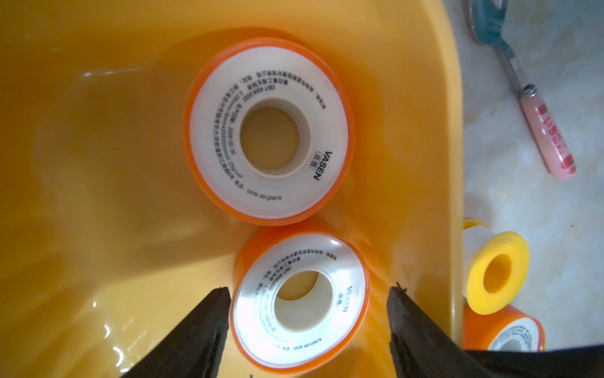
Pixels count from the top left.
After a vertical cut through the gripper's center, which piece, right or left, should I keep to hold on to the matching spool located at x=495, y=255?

right

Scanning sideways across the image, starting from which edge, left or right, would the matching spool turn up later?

left

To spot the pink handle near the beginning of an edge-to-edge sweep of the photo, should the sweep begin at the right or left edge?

right

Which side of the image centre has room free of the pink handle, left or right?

left

